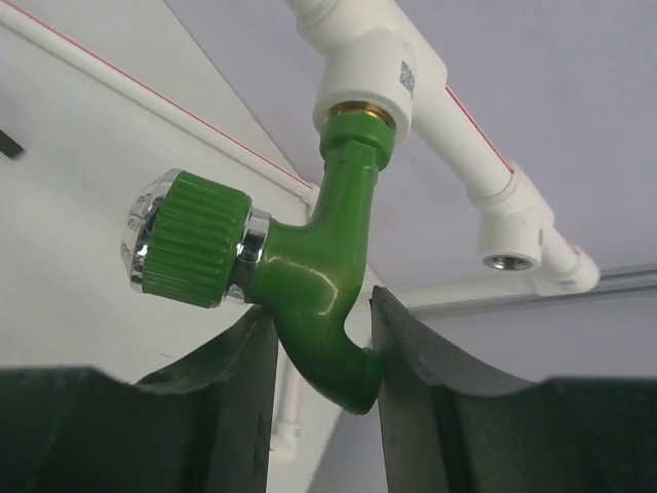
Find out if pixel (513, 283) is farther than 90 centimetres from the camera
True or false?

false

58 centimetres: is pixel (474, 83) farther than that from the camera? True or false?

false

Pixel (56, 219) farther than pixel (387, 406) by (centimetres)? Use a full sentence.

The camera's distance to pixel (56, 219) is greater than its distance to pixel (387, 406) by 30.2 centimetres.

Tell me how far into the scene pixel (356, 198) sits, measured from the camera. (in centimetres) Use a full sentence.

Pixel (356, 198) is at a depth of 13.0 centimetres.

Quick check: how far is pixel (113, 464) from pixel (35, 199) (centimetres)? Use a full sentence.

Pixel (113, 464) and pixel (35, 199) are 45.2 centimetres apart.

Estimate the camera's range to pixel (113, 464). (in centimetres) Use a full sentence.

The estimated depth of pixel (113, 464) from the camera is 4.1 centimetres.

